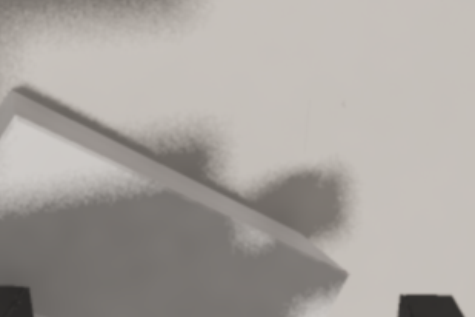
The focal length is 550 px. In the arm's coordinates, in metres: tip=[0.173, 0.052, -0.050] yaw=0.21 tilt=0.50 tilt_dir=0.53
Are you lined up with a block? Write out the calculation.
Block: pixel (126, 248)
Where the gripper would land: (178, 258)
Error right in the image ~ -0.010 m
Error up in the image ~ 0.004 m
Image right, in the arm's axes = (cos(yaw), sin(yaw)) = (cos(0.21), sin(0.21)) = (0.978, 0.208)
Image up, in the arm's axes = (-sin(yaw), cos(yaw)) = (-0.208, 0.978)
Move = error right * image right + error up * image up = -0.010 * (0.978, 0.208) + 0.004 * (-0.208, 0.978) = (-0.011, 0.002) m
New position = tip + move = (0.173, 0.052) + (-0.011, 0.002) = (0.162, 0.054) m
Length of the move = sqrt((-0.011)**2 + 0.002**2) = 0.011 m
Lined up (within 0.02 m)? 0.011 < 0.02, so yes
